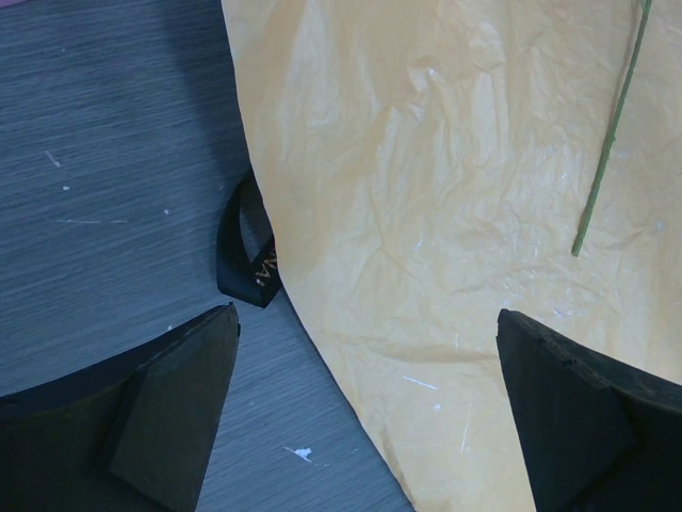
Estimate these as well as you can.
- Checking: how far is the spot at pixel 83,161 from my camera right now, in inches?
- 11.2 in
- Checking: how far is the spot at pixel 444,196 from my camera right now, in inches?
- 13.4 in
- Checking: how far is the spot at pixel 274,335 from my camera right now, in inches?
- 12.5 in
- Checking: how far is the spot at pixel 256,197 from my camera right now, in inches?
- 12.2 in
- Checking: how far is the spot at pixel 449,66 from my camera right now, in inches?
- 12.8 in
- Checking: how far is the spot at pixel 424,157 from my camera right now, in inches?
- 12.5 in
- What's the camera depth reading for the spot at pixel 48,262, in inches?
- 11.1 in
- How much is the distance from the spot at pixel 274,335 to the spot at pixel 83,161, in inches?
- 6.2 in
